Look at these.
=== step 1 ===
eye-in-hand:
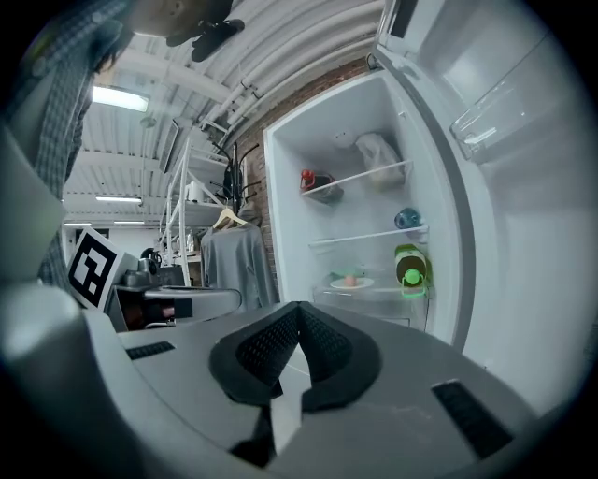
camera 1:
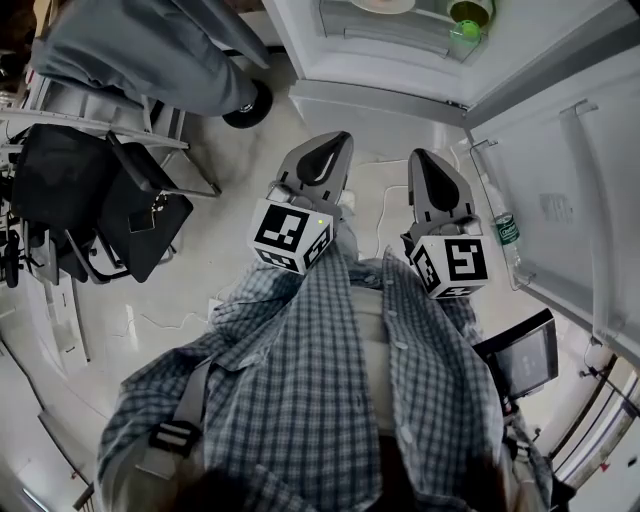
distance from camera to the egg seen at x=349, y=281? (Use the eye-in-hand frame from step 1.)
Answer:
17.8 in
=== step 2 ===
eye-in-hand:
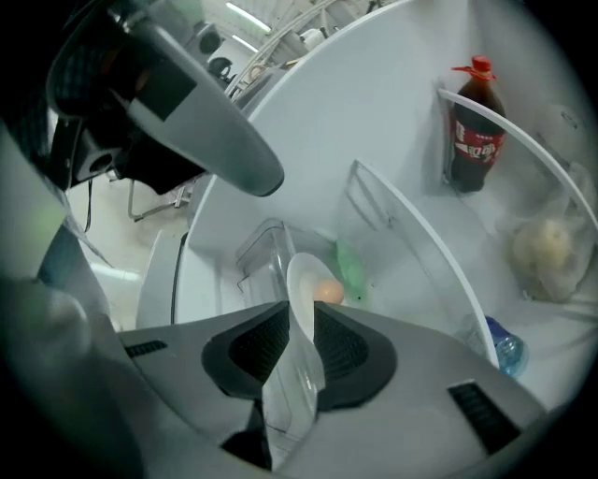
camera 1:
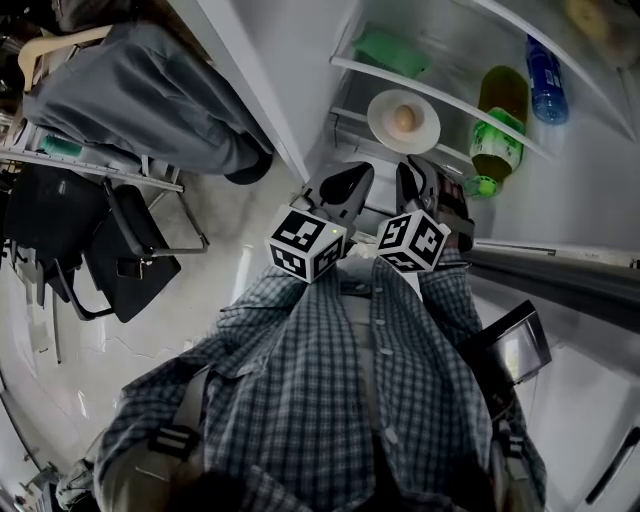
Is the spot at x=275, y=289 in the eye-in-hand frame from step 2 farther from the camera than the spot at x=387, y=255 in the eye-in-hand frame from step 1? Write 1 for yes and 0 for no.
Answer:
0
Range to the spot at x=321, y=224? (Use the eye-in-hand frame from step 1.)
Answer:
26.6 in
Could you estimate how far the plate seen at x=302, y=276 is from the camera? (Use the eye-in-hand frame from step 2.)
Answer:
7.9 in
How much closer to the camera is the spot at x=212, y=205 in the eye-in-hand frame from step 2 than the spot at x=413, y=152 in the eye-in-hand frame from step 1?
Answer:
4.0 in
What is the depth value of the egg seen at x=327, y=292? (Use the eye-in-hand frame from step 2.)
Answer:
7.0 in
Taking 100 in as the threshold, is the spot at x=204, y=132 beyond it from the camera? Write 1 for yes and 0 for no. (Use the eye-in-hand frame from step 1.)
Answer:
0
